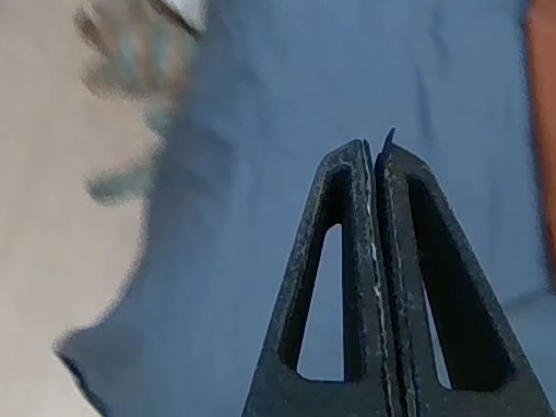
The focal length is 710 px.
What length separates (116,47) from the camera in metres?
1.383

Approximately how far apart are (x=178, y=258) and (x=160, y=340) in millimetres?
60

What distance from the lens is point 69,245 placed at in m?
1.259

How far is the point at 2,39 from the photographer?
1454mm

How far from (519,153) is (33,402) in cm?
89.2

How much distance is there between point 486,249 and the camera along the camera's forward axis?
1.700ft

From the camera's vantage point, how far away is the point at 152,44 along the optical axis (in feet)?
4.507

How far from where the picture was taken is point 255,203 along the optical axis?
20.78 inches

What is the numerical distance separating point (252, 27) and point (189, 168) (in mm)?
133

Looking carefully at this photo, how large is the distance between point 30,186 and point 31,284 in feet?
0.627

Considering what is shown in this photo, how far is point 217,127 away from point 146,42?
0.871m

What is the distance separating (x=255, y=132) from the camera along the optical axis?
552 millimetres

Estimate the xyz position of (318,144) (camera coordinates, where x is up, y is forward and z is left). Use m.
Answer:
(0.049, 0.544, -0.032)

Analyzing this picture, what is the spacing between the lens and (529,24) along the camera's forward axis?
0.611 meters

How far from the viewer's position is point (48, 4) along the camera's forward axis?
1506 millimetres

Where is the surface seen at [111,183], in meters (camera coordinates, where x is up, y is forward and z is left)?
(0.046, 1.325, 0.304)

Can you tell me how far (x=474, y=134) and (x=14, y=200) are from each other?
96.3 cm

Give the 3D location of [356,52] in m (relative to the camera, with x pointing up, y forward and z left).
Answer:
(0.130, 0.586, -0.066)
